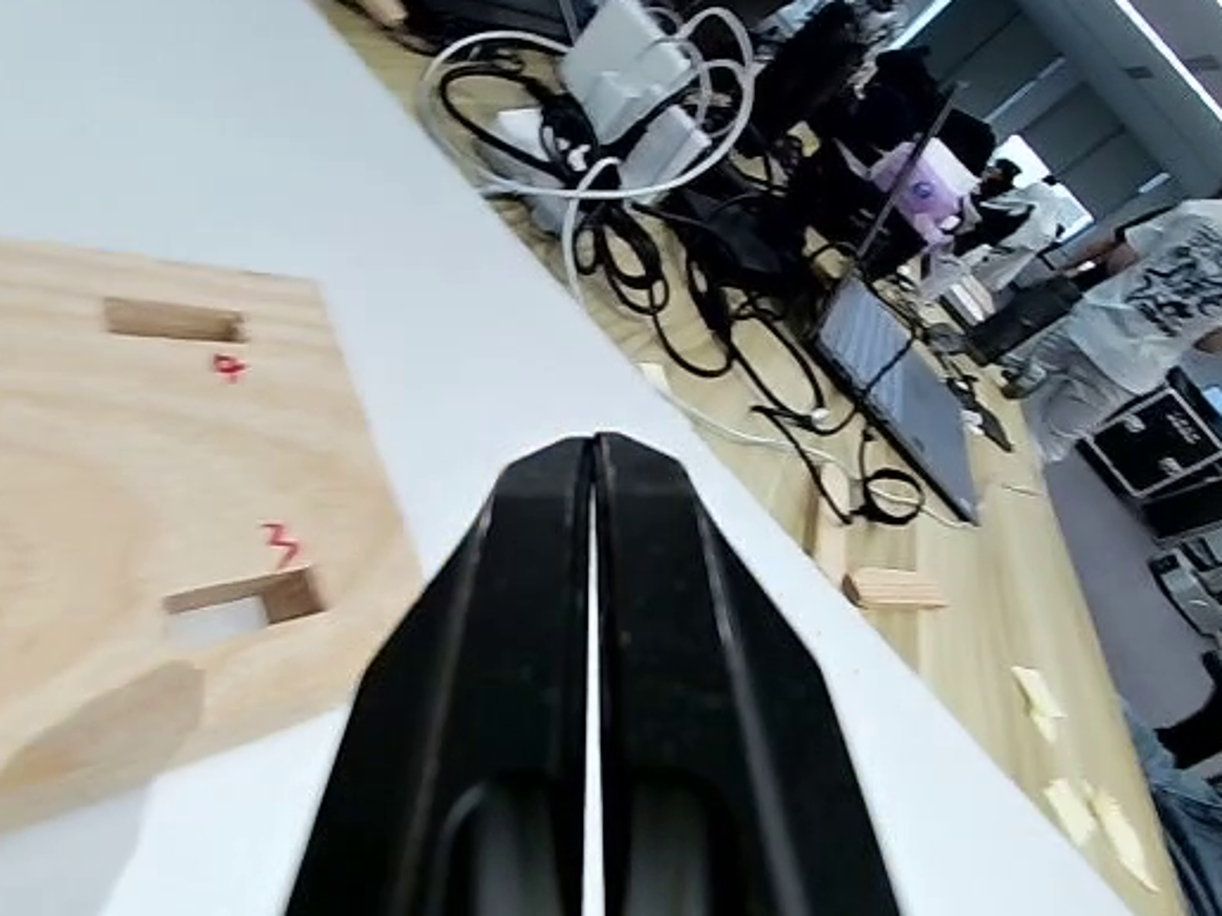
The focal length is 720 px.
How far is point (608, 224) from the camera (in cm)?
48.0
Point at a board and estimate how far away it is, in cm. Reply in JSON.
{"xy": [126, 556], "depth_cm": 16.2}
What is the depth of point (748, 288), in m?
0.648
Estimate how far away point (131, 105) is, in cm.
27.7
